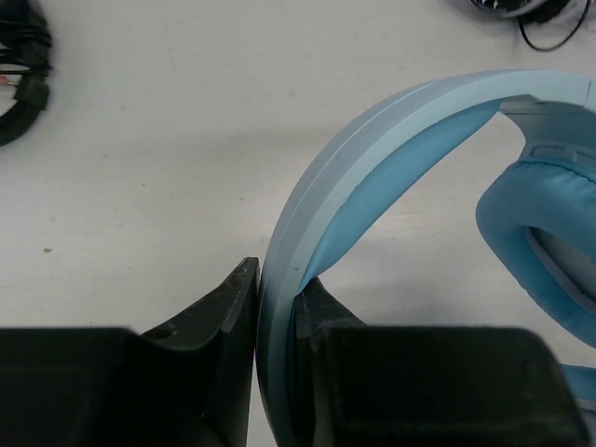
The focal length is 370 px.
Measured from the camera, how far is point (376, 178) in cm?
11.1

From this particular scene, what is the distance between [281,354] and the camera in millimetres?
108

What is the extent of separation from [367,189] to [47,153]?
358 millimetres

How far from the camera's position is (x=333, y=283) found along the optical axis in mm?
342

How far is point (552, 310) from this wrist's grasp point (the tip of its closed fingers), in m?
0.135

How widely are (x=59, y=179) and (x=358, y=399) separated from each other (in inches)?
15.58

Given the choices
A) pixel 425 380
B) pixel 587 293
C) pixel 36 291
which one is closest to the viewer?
pixel 425 380

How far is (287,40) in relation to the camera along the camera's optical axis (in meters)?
0.373

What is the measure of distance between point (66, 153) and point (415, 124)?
1.179ft

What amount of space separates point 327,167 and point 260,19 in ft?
1.100

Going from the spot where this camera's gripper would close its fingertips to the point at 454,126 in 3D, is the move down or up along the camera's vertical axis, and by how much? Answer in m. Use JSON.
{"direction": "up", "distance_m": 0.047}

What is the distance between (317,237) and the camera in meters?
0.100

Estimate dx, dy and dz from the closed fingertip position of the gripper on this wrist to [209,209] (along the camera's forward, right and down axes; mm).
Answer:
(199, -72, -34)

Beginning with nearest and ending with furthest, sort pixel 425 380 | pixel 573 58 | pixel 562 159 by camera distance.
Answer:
pixel 425 380 → pixel 562 159 → pixel 573 58

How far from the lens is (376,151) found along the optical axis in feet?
0.322

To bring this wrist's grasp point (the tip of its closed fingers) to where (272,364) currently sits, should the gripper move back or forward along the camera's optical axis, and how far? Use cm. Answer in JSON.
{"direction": "back", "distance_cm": 4.1}

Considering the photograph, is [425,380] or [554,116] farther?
[554,116]

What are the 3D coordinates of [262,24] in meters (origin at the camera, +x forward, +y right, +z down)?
(0.375, -0.030, -0.209)

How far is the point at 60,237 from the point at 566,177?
1.251 feet

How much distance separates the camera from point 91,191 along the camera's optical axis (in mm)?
347

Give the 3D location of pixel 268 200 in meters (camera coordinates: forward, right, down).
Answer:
(0.351, -0.021, -0.025)

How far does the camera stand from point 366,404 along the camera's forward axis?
0.030 metres

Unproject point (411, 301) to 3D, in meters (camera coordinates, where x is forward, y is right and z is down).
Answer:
(0.342, 0.113, 0.070)

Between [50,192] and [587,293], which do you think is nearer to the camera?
[587,293]

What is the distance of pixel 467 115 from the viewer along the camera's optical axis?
108mm

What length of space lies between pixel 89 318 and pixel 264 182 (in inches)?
8.00

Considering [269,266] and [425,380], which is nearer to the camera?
[425,380]
